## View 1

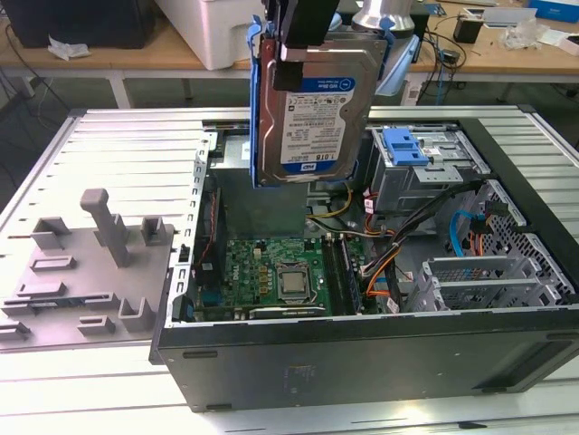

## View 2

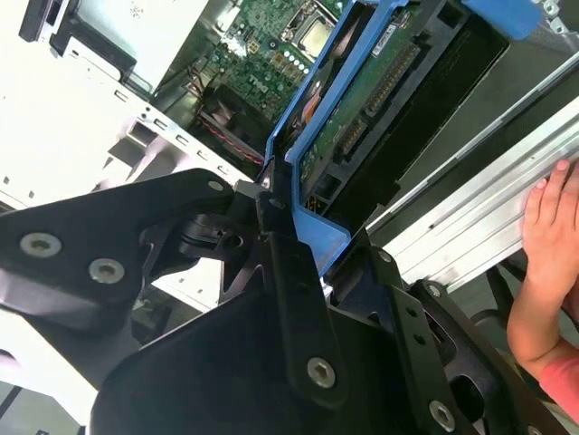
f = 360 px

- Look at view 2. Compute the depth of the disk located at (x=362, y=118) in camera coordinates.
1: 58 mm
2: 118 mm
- 2
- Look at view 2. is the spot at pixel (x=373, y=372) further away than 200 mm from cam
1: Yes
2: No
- 2
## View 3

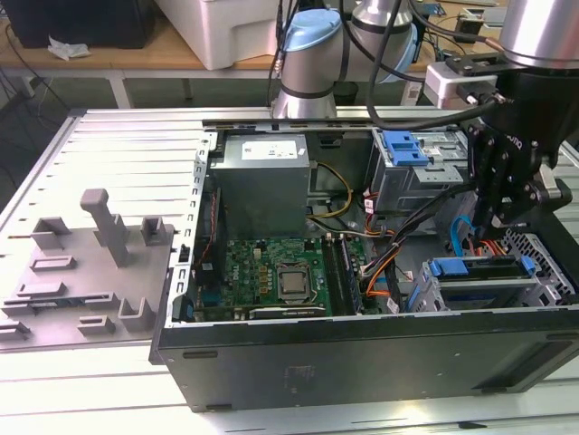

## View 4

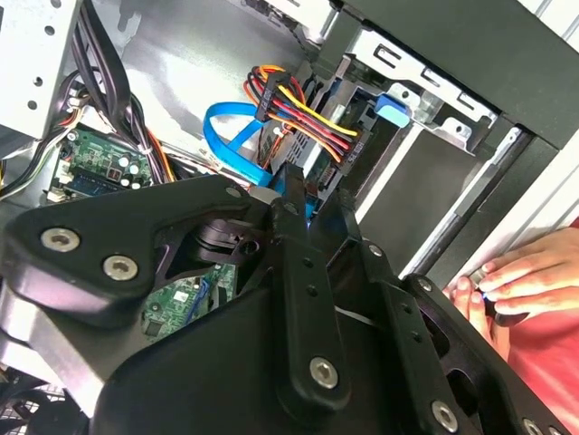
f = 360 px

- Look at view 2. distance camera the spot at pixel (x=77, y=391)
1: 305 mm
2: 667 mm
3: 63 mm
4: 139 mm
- 3
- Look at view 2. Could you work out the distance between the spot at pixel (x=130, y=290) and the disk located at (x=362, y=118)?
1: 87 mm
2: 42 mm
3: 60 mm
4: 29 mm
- 1
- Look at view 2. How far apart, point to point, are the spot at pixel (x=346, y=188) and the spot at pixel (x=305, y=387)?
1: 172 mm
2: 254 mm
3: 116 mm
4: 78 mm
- 4
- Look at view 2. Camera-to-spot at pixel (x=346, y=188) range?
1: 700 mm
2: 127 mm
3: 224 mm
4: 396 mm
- 2
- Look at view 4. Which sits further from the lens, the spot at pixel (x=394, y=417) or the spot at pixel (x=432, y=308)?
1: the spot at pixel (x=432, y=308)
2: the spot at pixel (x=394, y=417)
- 1
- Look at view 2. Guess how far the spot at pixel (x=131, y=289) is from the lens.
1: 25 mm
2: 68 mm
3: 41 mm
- 2
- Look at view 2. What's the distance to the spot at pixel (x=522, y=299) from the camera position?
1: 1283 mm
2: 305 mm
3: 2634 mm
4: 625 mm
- 4
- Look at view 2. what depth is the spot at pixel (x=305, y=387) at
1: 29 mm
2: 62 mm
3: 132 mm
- 2
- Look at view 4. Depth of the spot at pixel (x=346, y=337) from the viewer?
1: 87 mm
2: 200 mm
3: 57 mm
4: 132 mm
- 1
